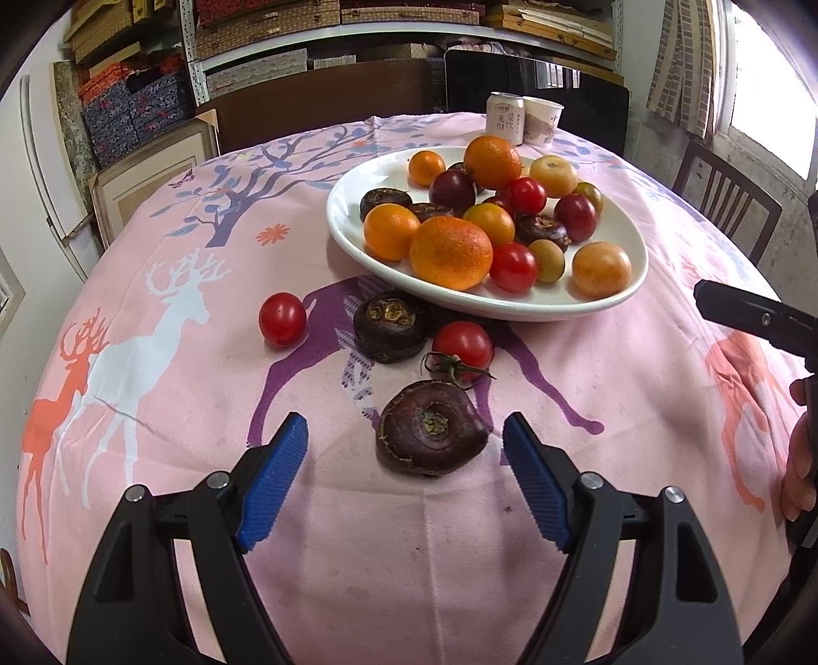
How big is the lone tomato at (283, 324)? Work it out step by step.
Actual span ≈ 3.2 cm
Endpoints: (275, 293), (290, 348)
Span in the image = √((290 - 275)² + (348 - 293)²) = 57 px
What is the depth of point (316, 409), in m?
0.15
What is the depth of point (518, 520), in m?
0.11
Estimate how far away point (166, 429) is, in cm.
13.5
